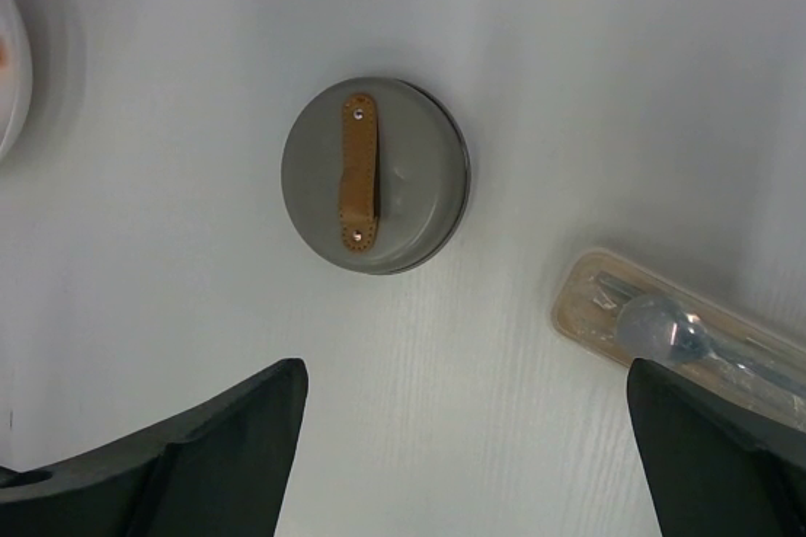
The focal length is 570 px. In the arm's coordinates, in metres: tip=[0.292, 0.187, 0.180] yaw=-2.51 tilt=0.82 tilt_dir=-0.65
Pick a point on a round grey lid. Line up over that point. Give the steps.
Round grey lid: pixel (376, 176)
Spot straight below the gripper: (554, 311)
Gap right in the image: about -0.092 m
Gap up in the image: about 0.070 m
Image right, in the arm's axes = (cos(yaw), sin(yaw)) = (cos(-2.51), sin(-2.51)) = (-0.807, -0.590)
Image up, in the arm's axes = (-sin(yaw), cos(yaw)) = (0.590, -0.807)
Move = gap right * image right + gap up * image up = -0.092 * (-0.807, -0.590) + 0.070 * (0.590, -0.807) = (0.116, -0.002) m
Target = tip + move = (0.292, 0.187) + (0.116, -0.002) = (0.408, 0.185) m
Length of the move = sqrt(0.116^2 + (-0.002)^2) = 0.116 m
Lined up before moving (within 0.02 m)? 0.116 >= 0.02, so no
